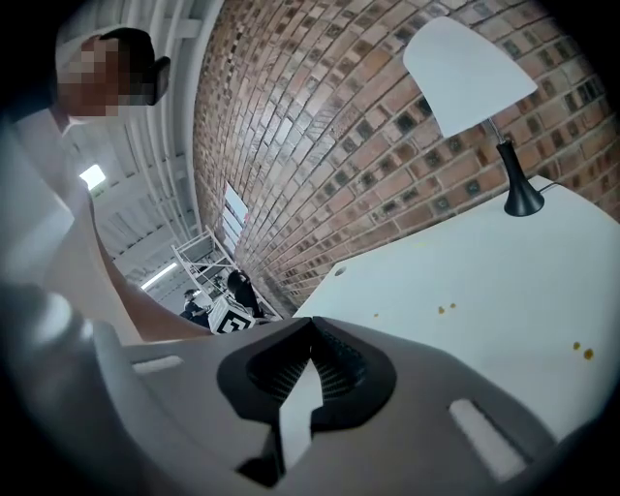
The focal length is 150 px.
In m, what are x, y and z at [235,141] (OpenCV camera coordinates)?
(-0.435, -0.605, 0.693)

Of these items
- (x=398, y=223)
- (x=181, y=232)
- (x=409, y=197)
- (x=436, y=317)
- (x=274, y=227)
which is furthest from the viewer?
(x=181, y=232)

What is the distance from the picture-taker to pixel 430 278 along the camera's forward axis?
0.232 metres

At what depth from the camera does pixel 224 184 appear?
1030mm

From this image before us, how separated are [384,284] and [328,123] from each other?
511 mm

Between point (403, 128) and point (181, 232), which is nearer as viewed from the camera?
point (403, 128)

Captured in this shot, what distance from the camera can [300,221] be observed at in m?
0.730

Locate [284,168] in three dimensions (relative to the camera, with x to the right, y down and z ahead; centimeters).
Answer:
(-11.7, -34.7, 60.5)

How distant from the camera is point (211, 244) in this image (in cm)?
237.8

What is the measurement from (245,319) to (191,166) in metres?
2.036

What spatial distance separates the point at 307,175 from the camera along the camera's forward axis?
55.8cm

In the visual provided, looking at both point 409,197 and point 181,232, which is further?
point 181,232

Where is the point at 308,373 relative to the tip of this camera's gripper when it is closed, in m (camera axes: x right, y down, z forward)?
(0.003, 0.207, 0.133)

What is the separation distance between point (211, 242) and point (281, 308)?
171.1 cm

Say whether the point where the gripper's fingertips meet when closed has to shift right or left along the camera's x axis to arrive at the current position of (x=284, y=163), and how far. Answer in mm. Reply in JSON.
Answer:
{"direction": "left", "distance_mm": 108}

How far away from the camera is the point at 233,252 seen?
5.987 ft

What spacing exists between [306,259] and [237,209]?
719 millimetres

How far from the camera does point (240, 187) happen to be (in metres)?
0.905

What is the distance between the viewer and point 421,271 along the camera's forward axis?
265 mm

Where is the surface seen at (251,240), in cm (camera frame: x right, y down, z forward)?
(-52.8, -4.1, 125.1)

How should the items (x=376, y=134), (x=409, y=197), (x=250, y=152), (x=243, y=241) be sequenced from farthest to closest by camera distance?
1. (x=243, y=241)
2. (x=250, y=152)
3. (x=409, y=197)
4. (x=376, y=134)

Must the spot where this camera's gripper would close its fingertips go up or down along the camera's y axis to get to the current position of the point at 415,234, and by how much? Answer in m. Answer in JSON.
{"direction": "up", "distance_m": 0.086}

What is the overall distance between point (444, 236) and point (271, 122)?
29.07 inches

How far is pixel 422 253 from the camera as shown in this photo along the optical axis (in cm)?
30.9

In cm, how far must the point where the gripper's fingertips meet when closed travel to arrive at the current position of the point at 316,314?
35.6

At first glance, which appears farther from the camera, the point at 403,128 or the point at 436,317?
the point at 403,128

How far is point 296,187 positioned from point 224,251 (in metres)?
1.902
